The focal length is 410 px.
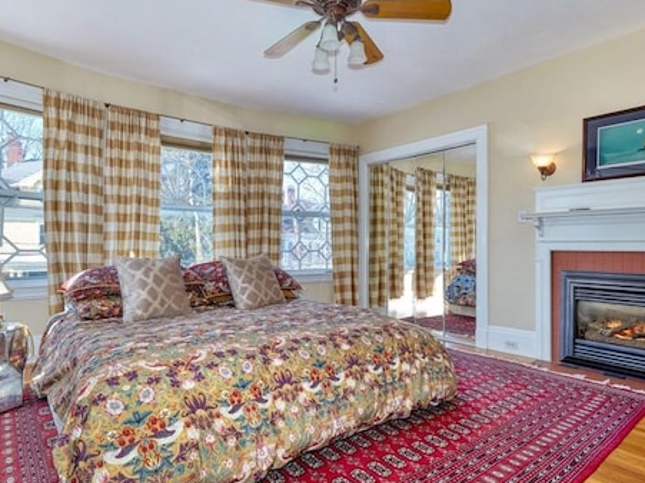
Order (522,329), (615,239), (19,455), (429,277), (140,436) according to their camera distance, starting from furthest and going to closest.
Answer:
(429,277) → (522,329) → (615,239) → (19,455) → (140,436)

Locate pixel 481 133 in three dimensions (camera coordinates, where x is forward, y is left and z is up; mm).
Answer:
(4268, -1649, 1112)

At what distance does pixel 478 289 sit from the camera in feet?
14.0

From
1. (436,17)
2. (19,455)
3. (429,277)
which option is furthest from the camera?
(429,277)

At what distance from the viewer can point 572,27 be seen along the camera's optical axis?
322cm

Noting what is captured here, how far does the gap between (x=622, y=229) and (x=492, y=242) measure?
115 cm

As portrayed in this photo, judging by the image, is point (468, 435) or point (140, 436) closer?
point (140, 436)

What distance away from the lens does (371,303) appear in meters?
5.58

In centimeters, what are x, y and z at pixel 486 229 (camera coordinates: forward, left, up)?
(421, -170, 12)

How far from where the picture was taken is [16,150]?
3.57 metres

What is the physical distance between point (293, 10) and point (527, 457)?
10.2 ft

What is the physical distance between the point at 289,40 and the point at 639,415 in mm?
3199

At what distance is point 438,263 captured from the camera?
4.76m

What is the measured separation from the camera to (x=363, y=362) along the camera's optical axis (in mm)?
2162

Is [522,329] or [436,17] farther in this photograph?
[522,329]

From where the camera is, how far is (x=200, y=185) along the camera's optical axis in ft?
15.2

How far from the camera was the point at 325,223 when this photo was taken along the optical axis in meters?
5.57

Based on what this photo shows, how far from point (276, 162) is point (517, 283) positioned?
302 centimetres

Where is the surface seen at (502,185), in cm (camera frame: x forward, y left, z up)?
(410, -181, 56)

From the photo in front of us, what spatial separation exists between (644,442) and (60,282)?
4.30 m

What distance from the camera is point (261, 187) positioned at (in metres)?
4.94

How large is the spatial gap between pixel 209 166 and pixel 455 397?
351cm

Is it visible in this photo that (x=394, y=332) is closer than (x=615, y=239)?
Yes
